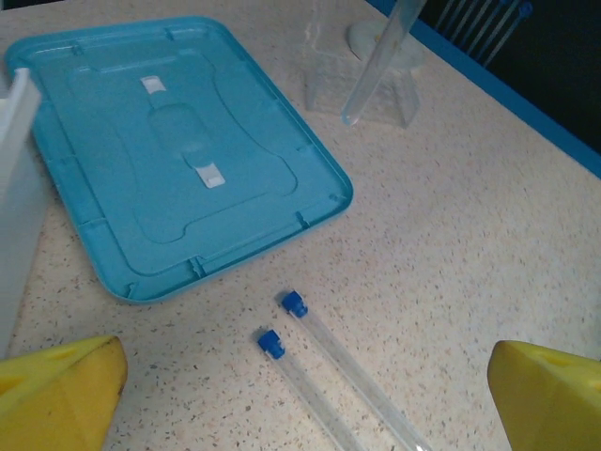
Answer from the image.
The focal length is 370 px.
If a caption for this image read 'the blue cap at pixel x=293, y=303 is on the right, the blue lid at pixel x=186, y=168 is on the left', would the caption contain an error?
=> no
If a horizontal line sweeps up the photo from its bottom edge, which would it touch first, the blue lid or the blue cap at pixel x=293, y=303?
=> the blue cap
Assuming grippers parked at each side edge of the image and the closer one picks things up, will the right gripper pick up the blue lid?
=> no
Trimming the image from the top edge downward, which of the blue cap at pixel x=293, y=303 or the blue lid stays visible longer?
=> the blue cap
